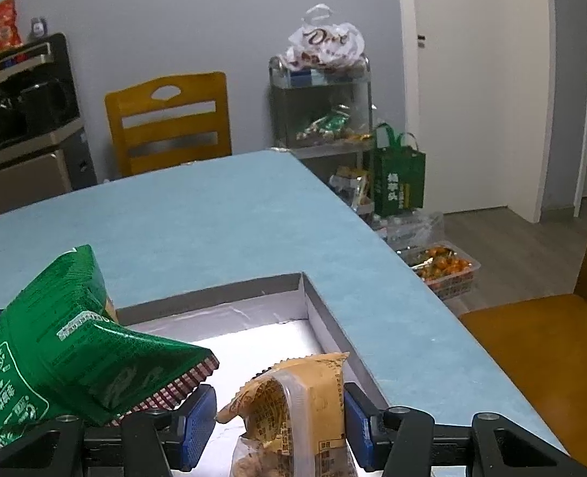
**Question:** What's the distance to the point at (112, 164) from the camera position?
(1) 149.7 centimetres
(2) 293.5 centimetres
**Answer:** (1)

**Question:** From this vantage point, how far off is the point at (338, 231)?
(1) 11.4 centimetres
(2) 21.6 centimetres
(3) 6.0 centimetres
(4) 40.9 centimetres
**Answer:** (4)

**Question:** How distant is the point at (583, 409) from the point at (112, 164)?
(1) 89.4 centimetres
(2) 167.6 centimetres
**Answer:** (2)

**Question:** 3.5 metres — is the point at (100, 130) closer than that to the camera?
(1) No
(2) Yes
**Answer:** (2)

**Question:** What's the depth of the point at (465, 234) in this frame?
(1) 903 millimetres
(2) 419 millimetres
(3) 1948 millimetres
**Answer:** (3)

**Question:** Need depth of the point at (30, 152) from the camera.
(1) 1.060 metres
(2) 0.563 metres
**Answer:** (1)

